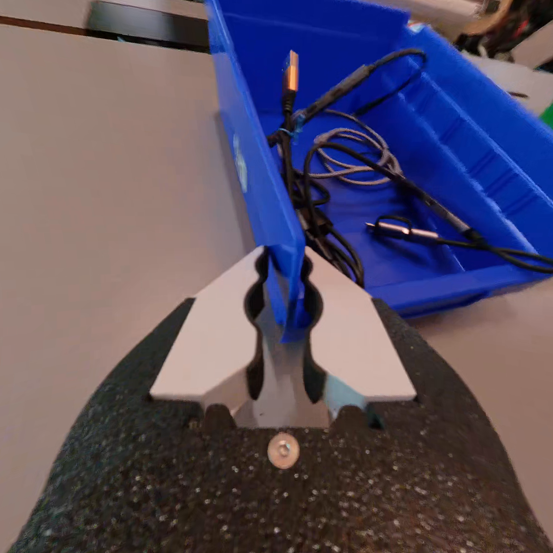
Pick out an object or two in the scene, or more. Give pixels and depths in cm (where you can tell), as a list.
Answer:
- blue bin (494, 143): 20.0 cm
- small dark connector (399, 230): 21.5 cm
- orange-copper shell (291, 71): 16.6 cm
- grey table (97, 169): 21.7 cm
- grey braided cable (353, 156)

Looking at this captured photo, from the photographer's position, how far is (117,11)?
0.359m

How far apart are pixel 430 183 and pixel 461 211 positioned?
1.76 inches

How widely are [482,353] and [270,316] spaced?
0.168m

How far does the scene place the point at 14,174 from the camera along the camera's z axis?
200 millimetres

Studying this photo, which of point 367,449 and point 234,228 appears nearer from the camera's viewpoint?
point 367,449

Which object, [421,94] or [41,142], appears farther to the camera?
[421,94]

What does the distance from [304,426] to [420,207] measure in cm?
23.7

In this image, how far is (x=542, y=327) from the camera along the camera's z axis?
8.43 inches

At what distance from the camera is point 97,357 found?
0.149 meters

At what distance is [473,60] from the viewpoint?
56.6cm

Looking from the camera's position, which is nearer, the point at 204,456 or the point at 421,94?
the point at 204,456

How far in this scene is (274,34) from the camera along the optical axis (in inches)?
9.62

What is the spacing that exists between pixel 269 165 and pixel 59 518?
0.121m

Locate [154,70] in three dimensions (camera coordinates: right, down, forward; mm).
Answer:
(-143, -243, 306)

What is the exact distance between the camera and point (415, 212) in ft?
0.852

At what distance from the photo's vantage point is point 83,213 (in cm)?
19.4

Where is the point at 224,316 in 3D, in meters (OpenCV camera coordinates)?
(-0.018, 0.014, 0.088)
